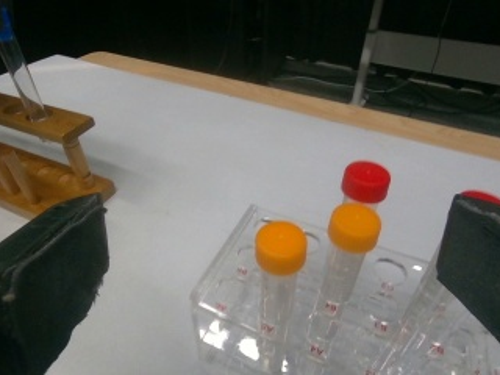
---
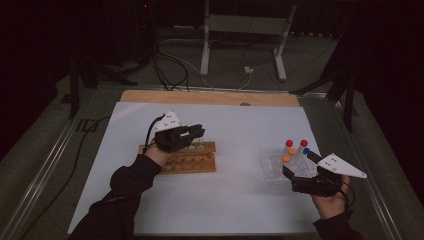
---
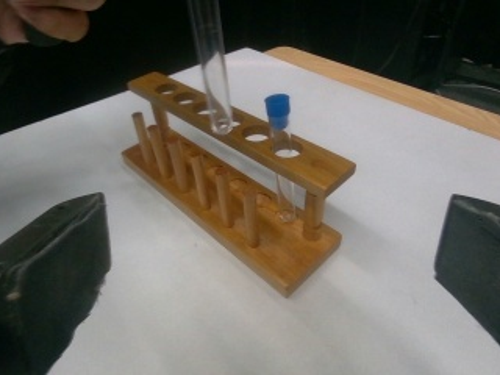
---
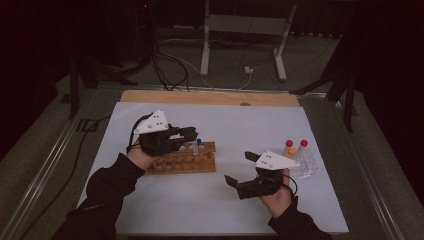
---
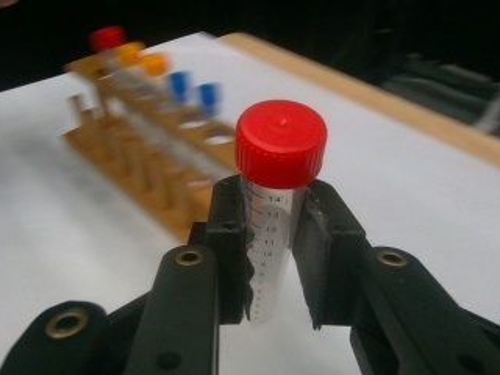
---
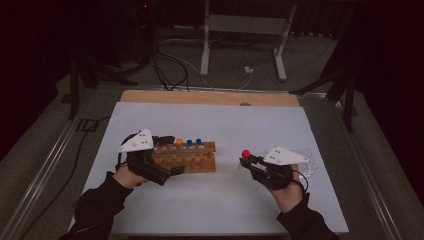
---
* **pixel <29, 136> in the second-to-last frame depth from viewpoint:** 38 centimetres
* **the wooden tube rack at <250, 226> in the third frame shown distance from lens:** 25 centimetres
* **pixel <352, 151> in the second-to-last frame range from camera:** 39 centimetres
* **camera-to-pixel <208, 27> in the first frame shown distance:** 154 centimetres
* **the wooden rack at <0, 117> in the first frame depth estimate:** 28 centimetres
